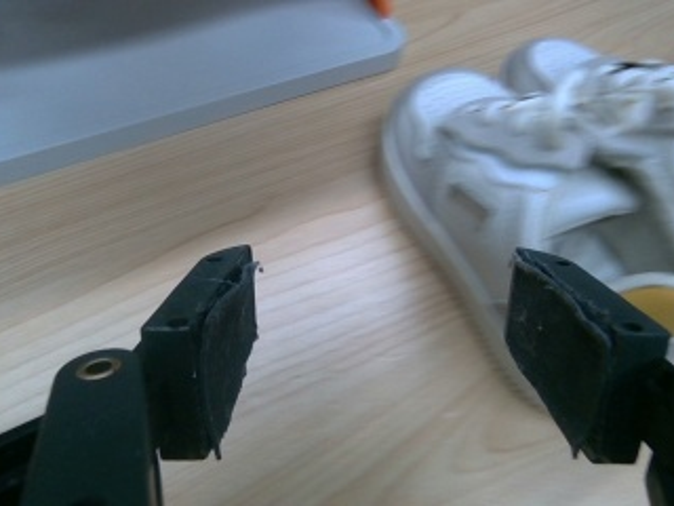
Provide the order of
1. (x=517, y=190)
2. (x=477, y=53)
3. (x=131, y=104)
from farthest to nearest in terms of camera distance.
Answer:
(x=477, y=53)
(x=131, y=104)
(x=517, y=190)

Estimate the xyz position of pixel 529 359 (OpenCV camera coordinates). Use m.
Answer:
(0.039, 0.021, 0.092)

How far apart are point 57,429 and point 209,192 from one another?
164 millimetres

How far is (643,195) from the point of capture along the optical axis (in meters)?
0.153

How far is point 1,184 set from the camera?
0.669 feet

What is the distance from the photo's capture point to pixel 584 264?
0.164 metres

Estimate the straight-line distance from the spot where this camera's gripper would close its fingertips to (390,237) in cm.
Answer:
9.3

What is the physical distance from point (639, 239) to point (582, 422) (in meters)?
0.111

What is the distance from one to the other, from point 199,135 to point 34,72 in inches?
3.59

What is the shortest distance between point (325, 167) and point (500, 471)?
14.8 centimetres

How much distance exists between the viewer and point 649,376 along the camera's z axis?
68 millimetres

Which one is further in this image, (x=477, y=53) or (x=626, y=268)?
(x=477, y=53)

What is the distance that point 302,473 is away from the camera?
15.1 centimetres

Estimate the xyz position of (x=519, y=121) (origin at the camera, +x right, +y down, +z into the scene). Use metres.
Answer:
(0.063, -0.046, 0.158)

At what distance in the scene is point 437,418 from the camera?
0.538 feet

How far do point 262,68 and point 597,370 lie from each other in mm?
225

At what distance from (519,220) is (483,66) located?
16.8 centimetres

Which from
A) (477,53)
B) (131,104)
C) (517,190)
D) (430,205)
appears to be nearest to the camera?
(517,190)

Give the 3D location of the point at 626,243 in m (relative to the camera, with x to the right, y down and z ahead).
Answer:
(0.103, -0.003, 0.161)

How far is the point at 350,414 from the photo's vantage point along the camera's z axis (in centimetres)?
16.3

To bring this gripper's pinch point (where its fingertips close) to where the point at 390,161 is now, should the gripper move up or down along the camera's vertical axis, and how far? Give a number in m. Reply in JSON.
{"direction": "up", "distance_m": 0.048}

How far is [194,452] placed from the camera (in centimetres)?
7.4

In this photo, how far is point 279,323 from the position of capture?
17.9cm

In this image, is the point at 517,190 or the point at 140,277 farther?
the point at 140,277

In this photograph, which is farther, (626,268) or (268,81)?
(268,81)

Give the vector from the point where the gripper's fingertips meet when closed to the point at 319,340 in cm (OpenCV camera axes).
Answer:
(-1.7, 2.6, 6.3)

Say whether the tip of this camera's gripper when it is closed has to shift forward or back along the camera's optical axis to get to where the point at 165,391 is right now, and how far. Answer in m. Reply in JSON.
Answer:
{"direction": "back", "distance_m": 0.042}
